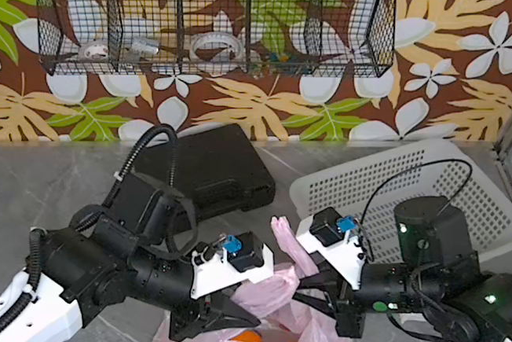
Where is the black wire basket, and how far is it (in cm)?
(115, 10), 98.1 cm
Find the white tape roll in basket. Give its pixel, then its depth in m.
(209, 45), 1.001 m
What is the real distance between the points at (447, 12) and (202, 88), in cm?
46.3
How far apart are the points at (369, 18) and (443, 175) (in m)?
0.339
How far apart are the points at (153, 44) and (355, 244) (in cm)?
54.6
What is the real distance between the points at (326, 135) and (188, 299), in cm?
74.5
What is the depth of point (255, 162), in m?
1.128
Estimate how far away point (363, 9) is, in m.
0.976
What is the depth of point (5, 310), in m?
0.489
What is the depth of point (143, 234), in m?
0.584
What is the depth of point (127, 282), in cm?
55.6
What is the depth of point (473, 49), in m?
1.080
